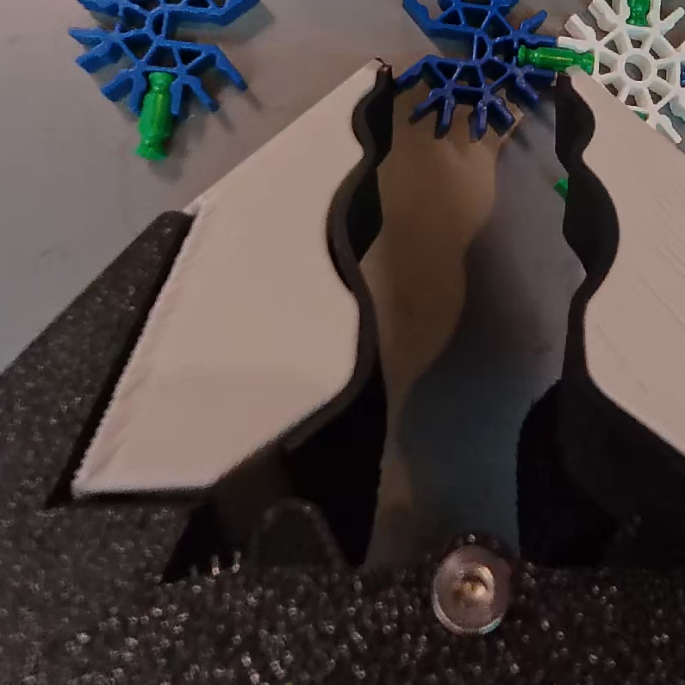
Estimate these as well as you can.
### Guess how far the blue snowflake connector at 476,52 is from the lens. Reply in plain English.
The camera sees the blue snowflake connector at 476,52 at a depth of 5.6 in.

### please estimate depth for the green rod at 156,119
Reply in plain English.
The estimated depth of the green rod at 156,119 from the camera is 5.6 in.

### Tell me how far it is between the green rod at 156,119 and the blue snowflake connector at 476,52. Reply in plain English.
Between the green rod at 156,119 and the blue snowflake connector at 476,52, the distance is 2.7 in.

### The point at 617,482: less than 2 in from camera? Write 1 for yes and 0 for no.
0

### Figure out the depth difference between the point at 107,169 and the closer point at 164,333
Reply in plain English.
In this image, the point at 107,169 is behind the point at 164,333 by roughly 2.6 in.

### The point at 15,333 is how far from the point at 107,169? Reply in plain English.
As the crow flies, the point at 107,169 to the point at 15,333 is 1.4 in.

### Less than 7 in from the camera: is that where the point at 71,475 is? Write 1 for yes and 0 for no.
1

